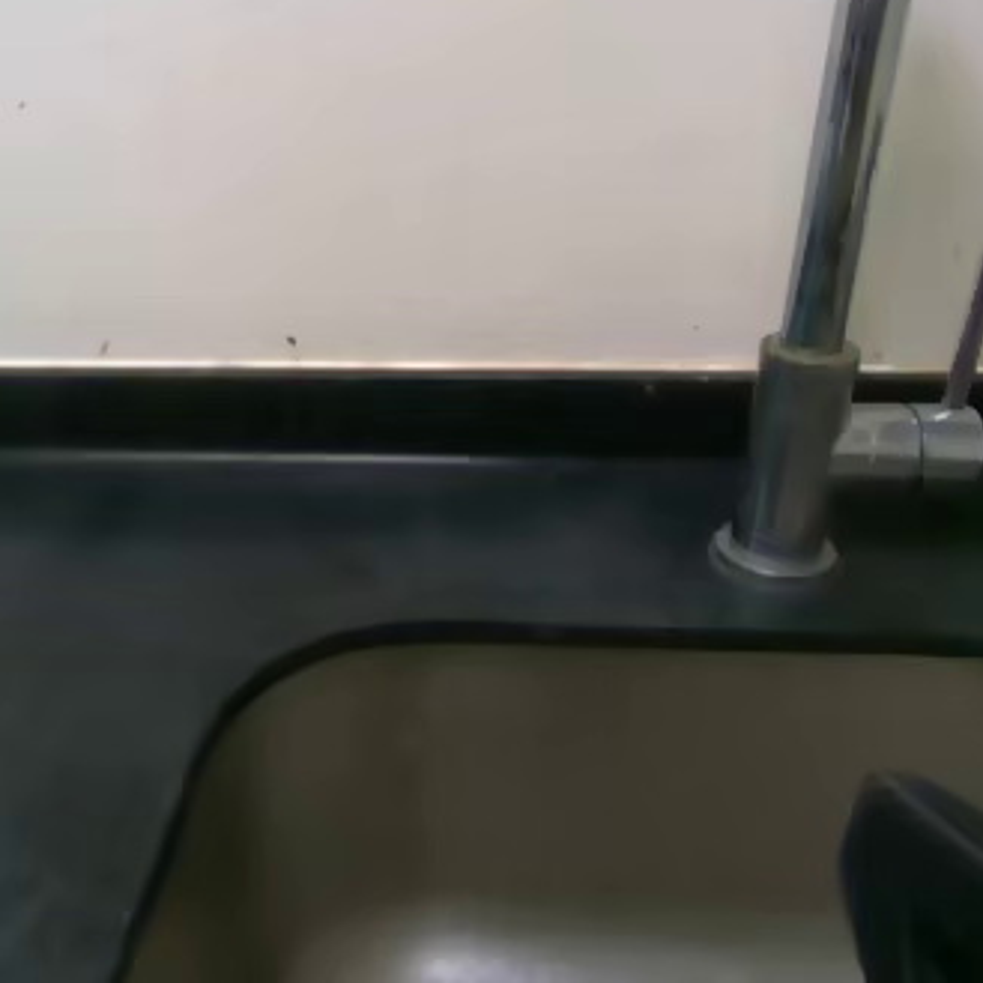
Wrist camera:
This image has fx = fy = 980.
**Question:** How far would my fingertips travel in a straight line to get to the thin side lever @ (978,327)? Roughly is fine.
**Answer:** 38 cm

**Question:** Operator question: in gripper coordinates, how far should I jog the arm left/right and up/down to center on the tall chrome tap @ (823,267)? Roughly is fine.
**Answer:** right: 16 cm; down: 3 cm

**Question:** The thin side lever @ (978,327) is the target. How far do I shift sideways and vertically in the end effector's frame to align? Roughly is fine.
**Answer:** right: 23 cm; down: 6 cm

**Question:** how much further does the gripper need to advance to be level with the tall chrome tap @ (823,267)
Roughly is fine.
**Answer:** 28 cm

